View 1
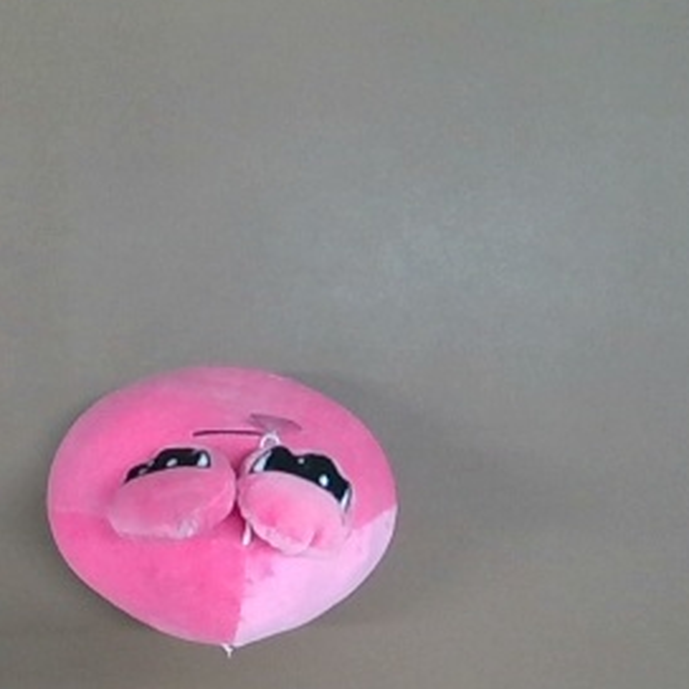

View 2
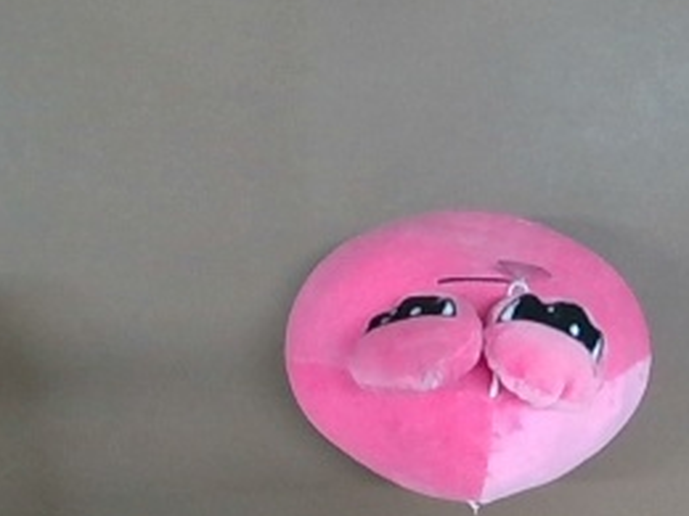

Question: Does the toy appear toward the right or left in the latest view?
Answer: right

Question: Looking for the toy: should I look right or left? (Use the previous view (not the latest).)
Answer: left

